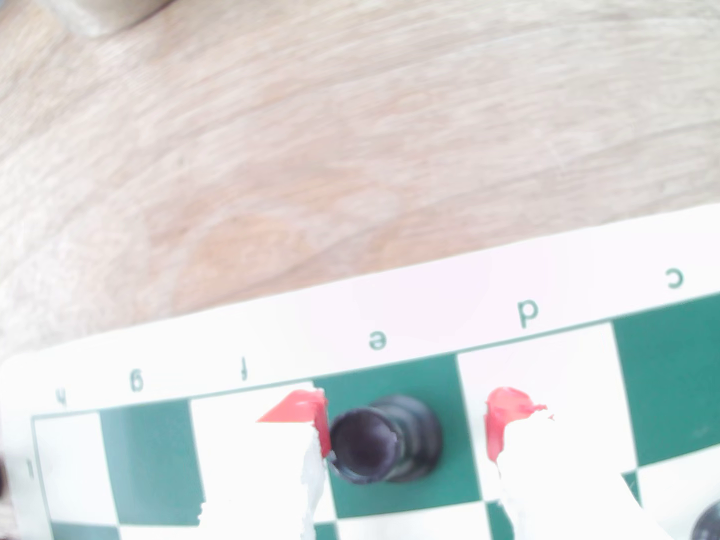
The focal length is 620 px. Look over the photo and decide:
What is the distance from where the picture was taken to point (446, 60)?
0.17 metres

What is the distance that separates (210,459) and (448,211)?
3.64 inches

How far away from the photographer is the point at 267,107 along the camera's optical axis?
179mm

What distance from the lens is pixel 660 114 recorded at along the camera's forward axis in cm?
14.5

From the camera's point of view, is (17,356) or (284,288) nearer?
(284,288)

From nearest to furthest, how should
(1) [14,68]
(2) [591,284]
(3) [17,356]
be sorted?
(2) [591,284] < (3) [17,356] < (1) [14,68]

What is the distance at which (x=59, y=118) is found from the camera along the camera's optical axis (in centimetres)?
21.0

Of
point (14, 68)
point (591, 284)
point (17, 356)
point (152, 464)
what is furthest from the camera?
point (14, 68)

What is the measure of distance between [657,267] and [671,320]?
0.01 metres

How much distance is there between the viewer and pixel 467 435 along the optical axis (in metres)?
0.14

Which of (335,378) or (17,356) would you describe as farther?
(17,356)

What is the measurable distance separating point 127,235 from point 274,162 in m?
0.06

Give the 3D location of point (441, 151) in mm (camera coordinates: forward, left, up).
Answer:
(159, -21, 31)

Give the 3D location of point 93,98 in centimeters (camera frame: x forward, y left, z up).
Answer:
(20.5, 10.5, 6.6)

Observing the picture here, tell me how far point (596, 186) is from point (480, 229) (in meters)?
0.03

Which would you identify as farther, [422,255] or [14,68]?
[14,68]

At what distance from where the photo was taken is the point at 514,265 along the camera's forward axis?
0.15 meters

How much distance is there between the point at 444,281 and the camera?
150 mm

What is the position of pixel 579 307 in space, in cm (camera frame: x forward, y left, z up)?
(14.0, -5.2, -0.9)

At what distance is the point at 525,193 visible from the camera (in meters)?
0.15

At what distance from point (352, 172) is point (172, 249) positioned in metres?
0.06

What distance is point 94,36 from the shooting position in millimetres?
214

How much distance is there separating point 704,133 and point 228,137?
137mm
